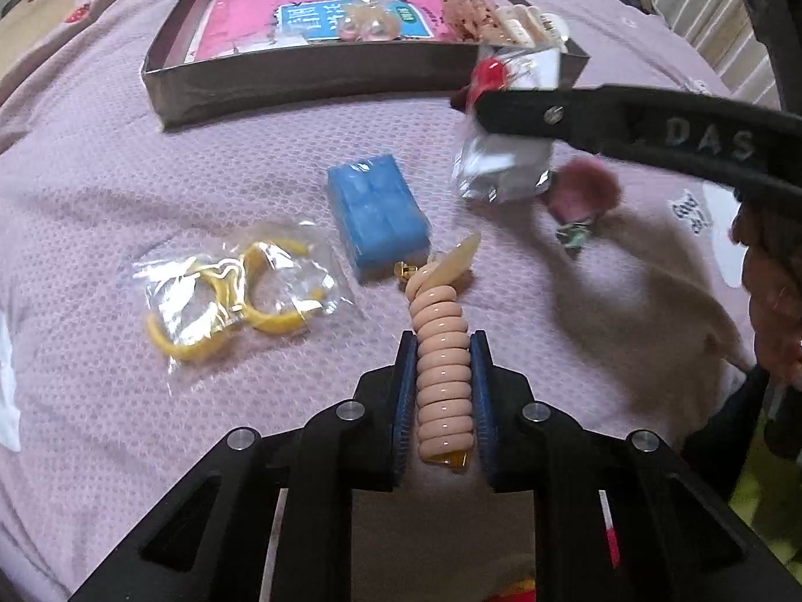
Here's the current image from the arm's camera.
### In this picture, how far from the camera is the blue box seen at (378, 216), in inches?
The camera is 5.1 in from the blue box seen at (378, 216).

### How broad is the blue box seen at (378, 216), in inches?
Looks like 1.2 in.

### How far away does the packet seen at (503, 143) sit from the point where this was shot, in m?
It's roughly 0.136 m from the lens.

